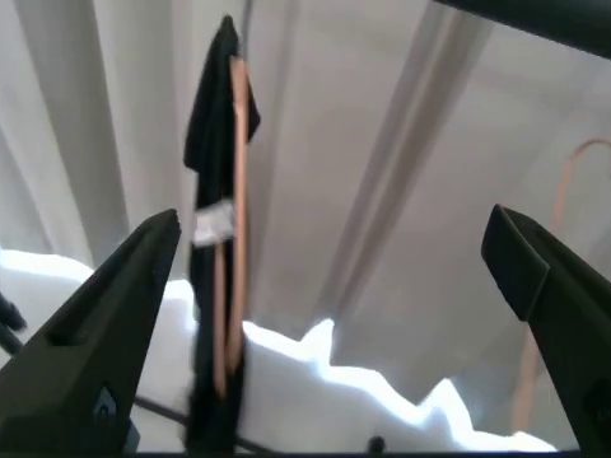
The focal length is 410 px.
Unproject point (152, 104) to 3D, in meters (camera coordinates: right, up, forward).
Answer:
(-0.286, 0.231, 0.761)

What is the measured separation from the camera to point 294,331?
1.143 meters

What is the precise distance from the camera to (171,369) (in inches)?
42.21

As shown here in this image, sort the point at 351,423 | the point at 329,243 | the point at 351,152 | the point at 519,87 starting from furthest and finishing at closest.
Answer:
the point at 351,423 → the point at 329,243 → the point at 351,152 → the point at 519,87

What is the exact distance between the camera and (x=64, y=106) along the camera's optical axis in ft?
2.618

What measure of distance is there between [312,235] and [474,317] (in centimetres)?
38.3

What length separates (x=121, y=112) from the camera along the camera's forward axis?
31.26 inches

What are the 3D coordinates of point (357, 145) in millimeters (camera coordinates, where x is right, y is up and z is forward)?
(84, 137, 678)

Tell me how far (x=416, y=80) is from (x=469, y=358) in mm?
680

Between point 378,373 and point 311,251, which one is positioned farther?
point 378,373

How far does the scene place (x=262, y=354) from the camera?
1140mm

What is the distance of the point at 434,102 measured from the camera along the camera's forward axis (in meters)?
0.584

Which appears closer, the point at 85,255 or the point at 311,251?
the point at 311,251

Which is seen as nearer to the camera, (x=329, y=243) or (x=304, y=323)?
(x=329, y=243)

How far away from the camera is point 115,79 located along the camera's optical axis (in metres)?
0.739

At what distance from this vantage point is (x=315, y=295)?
3.318 ft

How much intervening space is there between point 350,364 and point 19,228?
0.997m

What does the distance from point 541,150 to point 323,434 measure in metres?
0.840

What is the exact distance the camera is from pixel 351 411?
3.569ft

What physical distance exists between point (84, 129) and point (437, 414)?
1.114m

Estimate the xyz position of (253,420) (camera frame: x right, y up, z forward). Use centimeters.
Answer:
(-13.2, -48.9, 104.5)

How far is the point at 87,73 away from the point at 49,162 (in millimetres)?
266

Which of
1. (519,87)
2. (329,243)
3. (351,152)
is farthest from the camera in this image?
(329,243)
